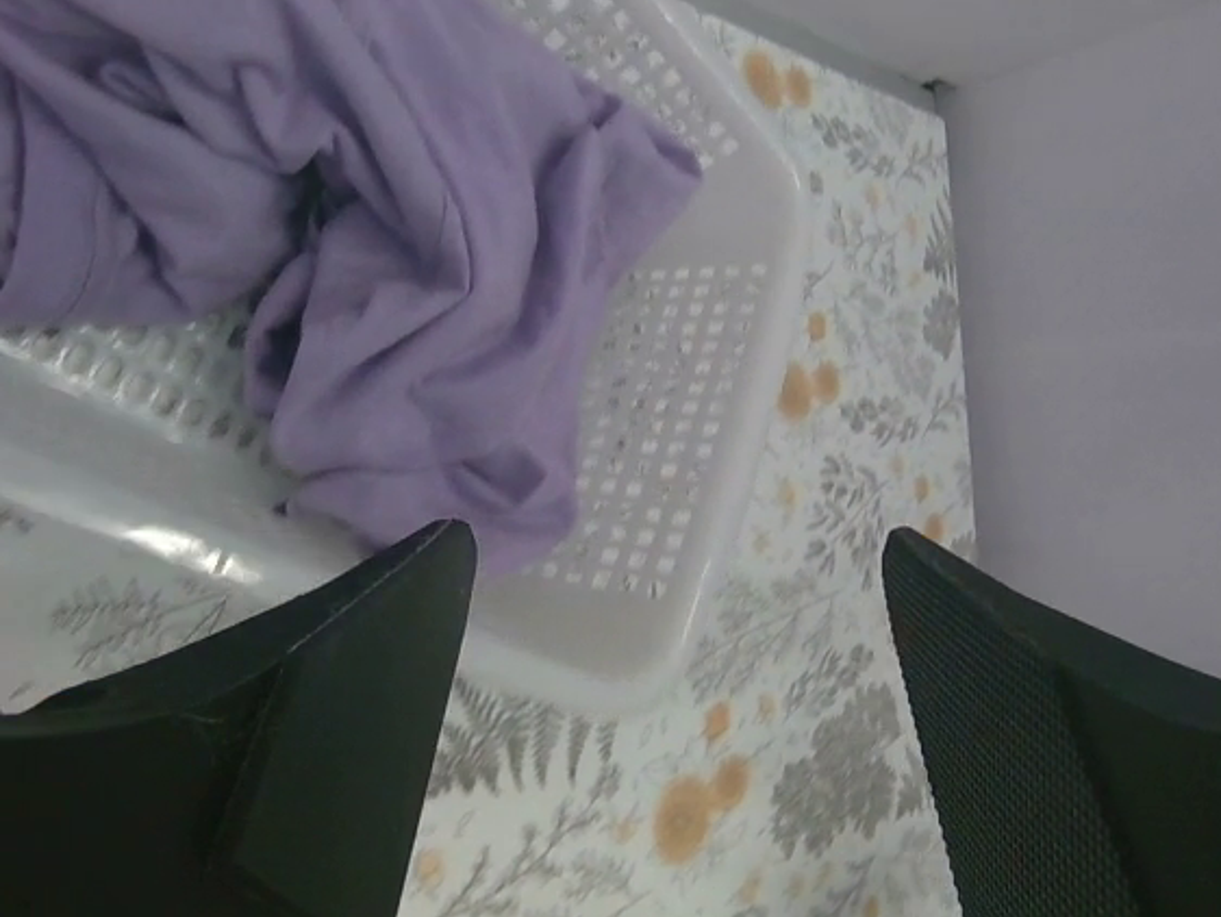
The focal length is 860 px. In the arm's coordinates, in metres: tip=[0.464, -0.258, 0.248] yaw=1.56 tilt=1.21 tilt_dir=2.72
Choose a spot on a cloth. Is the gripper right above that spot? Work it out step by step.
Cloth: at (205, 66)
Spot straight below the gripper: (217, 558)
Gap right in the image ≈ -0.043 m
Gap up in the image ≈ 0.135 m
Image right, in the arm's axes = (cos(yaw), sin(yaw)) = (cos(1.56), sin(1.56)) = (0.011, 1.000)
Image up, in the arm's axes = (-sin(yaw), cos(yaw)) = (-1.000, 0.011)
Move = gap right * image right + gap up * image up = -0.043 * (0.011, 1.000) + 0.135 * (-1.000, 0.011) = (-0.135, -0.042) m
Goal = tip + move = (0.464, -0.258) + (-0.135, -0.042) = (0.329, -0.300) m
Distance to move = sqrt((-0.135)^2 + (-0.042)^2) = 0.141 m
Lined up (within 0.02 m)? 0.141 >= 0.02, so no
